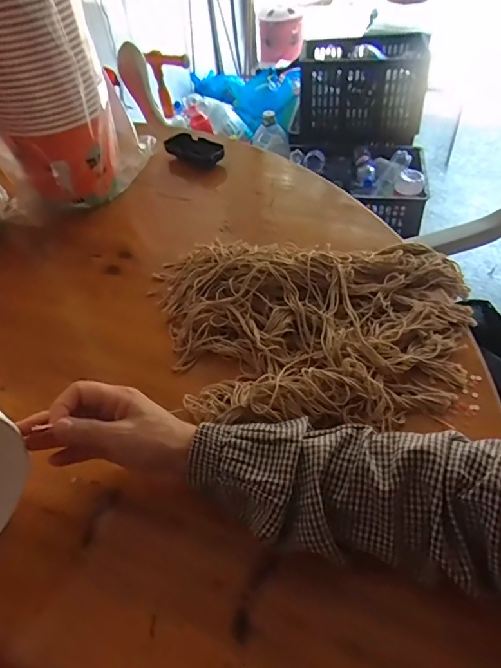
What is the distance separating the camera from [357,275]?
53.7cm

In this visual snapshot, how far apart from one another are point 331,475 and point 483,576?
0.119m

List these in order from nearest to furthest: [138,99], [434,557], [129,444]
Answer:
[434,557], [129,444], [138,99]

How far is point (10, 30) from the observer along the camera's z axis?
0.510m

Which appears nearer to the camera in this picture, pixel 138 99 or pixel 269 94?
pixel 138 99

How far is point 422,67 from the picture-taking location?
1.552 metres

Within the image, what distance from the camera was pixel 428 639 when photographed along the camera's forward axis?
0.326 meters

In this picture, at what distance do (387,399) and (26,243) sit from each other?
22.22 inches

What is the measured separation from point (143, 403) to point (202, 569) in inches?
5.39

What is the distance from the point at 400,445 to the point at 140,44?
2.403 m

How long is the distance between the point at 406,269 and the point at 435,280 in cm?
4.0

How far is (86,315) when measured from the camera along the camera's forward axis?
57.4cm

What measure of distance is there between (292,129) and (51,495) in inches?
66.90

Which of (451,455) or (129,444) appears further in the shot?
(129,444)

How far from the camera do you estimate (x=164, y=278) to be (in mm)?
587

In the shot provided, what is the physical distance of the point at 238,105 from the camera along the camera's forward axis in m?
2.292

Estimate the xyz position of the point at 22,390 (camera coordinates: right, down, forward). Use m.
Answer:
(-0.244, 0.061, 0.497)

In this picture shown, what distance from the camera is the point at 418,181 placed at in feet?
4.824

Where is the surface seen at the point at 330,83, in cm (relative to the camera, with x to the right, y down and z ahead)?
(27.3, -86.0, 159.4)

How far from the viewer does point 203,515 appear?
1.260ft

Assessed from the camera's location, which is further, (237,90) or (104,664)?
(237,90)

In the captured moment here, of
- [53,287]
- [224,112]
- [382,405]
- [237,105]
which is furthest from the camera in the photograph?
[237,105]

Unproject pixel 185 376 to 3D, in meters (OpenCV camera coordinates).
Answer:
(-0.069, 0.045, 0.491)
